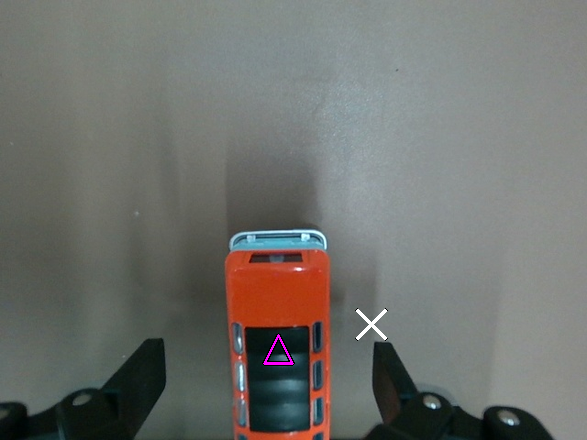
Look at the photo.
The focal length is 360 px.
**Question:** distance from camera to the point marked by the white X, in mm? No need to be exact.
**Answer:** 208

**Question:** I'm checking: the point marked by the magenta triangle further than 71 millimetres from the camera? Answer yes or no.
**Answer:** Yes

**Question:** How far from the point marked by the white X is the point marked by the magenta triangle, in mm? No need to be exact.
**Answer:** 76

